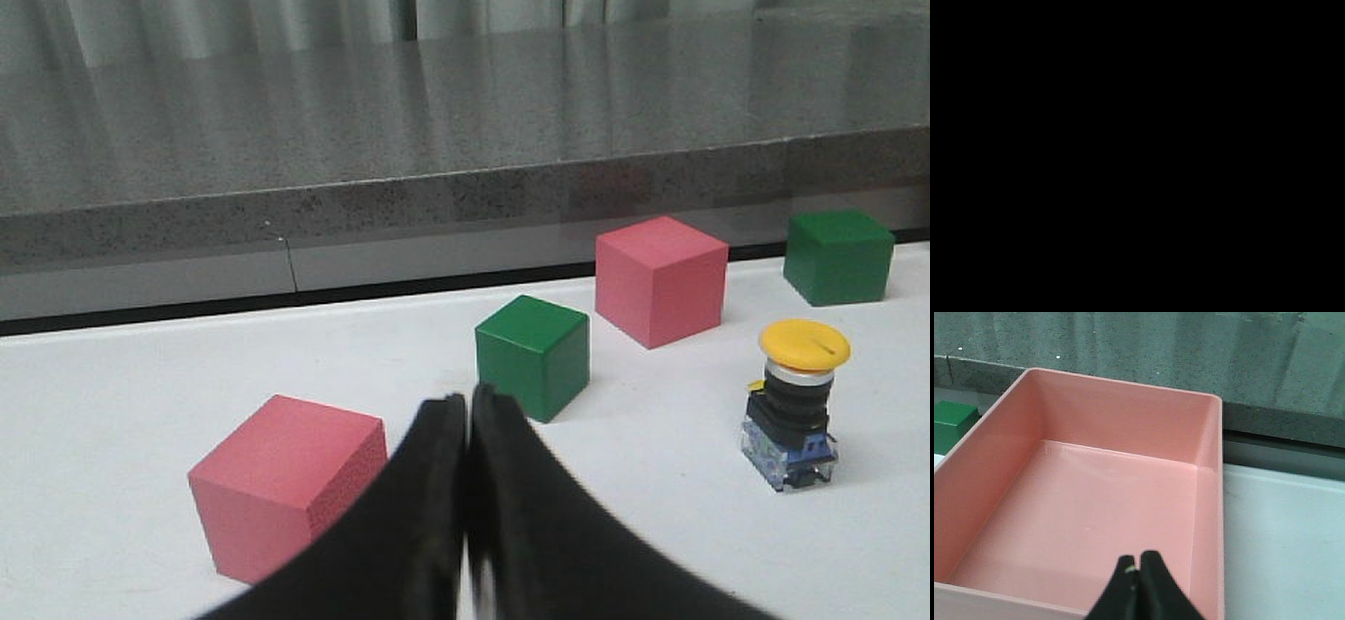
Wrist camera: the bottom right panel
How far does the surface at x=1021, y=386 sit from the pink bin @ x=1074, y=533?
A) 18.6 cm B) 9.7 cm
A
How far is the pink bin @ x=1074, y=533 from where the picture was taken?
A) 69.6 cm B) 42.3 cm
B
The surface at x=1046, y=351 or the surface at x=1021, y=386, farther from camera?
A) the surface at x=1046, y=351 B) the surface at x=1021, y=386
A
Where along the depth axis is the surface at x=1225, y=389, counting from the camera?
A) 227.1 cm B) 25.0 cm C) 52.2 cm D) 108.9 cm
C
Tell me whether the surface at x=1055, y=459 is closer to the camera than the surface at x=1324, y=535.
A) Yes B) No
B
